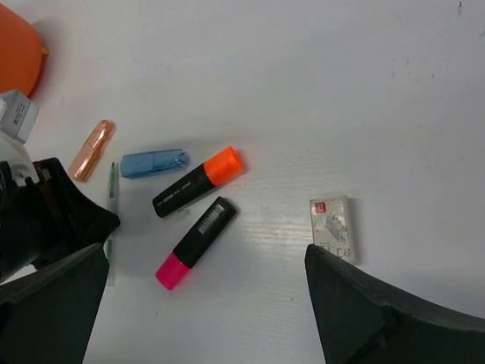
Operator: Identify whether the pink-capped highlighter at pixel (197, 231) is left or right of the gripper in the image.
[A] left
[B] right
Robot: A
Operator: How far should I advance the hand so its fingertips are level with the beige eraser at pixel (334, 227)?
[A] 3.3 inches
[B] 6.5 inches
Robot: A
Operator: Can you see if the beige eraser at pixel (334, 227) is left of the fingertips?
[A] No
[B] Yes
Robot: A
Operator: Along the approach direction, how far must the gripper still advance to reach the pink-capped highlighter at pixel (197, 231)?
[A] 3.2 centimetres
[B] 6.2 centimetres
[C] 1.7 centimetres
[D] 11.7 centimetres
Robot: D
